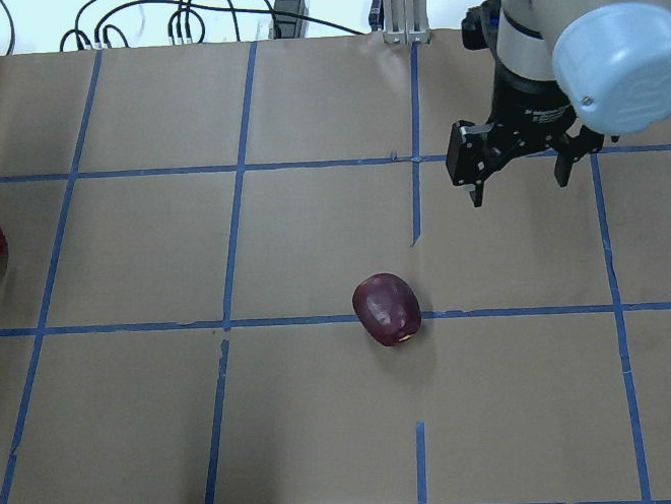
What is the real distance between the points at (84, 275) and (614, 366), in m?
0.689
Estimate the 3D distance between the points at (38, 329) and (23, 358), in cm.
4.0
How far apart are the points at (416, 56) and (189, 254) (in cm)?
44.3
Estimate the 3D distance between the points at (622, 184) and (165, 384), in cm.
64.3
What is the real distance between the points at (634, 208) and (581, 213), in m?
0.071
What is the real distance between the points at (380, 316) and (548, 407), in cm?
22.4
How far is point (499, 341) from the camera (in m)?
0.865
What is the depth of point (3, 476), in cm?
82.9
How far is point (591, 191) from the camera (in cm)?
94.2
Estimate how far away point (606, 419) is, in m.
0.818
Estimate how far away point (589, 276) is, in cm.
89.6
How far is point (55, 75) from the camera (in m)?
1.091
